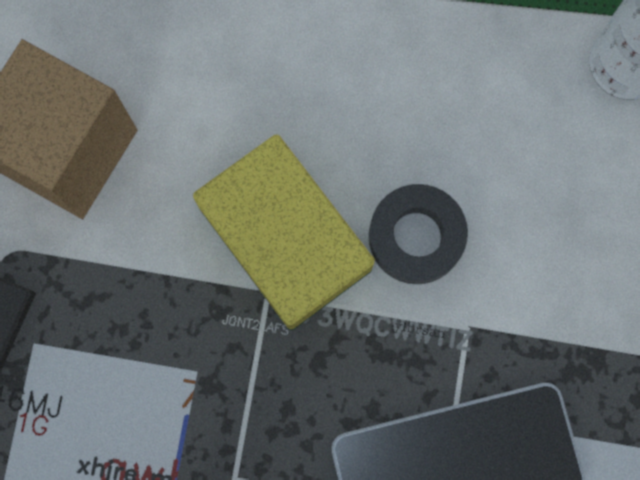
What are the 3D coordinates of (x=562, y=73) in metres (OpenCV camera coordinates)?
(0.164, -0.113, 0.747)

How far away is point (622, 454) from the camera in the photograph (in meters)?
0.701

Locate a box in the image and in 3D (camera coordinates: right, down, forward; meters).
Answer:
[59, 129], at (-0.153, -0.065, 0.647)

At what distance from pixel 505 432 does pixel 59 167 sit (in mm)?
319

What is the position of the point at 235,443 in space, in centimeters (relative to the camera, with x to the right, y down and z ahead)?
(-5.4, 13.0, 70.2)

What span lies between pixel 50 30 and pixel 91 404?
0.255 metres

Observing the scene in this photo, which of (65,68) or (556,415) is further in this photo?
(556,415)

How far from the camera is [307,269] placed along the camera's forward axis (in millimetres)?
686

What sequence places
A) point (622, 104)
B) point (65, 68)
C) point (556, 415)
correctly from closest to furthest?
point (65, 68)
point (556, 415)
point (622, 104)

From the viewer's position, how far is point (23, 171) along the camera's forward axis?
642mm

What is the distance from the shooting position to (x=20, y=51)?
2.149 feet

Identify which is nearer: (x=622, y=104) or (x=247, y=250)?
(x=247, y=250)

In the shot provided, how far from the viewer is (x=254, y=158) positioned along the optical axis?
0.699 m

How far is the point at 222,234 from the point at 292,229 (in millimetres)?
44

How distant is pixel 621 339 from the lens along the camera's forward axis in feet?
2.345

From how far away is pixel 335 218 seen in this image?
0.692 meters

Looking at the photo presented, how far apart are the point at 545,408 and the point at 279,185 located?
0.722 feet

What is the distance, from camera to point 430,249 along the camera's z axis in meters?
0.725
